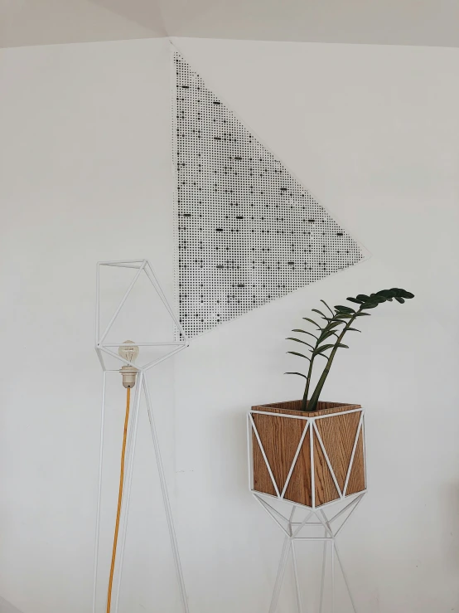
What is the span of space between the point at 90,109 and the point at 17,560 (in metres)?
1.56

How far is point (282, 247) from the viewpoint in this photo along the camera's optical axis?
180 cm

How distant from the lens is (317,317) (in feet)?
5.81

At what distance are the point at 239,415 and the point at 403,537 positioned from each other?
0.73m

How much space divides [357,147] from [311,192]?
27cm

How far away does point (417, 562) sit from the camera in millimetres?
1723

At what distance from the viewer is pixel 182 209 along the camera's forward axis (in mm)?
1756

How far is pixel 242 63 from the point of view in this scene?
1.85m

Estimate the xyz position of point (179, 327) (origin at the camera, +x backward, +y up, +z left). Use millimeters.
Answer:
(-1331, -57, 138)

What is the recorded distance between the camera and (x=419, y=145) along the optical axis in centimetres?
190

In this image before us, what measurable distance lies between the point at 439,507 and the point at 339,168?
51.3 inches

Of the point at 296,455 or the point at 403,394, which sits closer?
the point at 296,455

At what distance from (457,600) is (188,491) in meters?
1.04

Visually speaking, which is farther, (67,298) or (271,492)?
(67,298)

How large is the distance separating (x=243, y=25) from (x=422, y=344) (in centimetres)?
135

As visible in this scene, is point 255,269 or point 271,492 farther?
point 255,269

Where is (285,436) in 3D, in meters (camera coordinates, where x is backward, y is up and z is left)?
(-1.37, -0.37, -0.16)

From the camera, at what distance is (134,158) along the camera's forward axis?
1.76 m

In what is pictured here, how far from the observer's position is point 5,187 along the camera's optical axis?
1695 mm

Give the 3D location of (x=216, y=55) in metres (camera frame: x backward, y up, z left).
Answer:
(-1.84, 0.95, 0.05)

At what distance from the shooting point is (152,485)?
5.36 feet
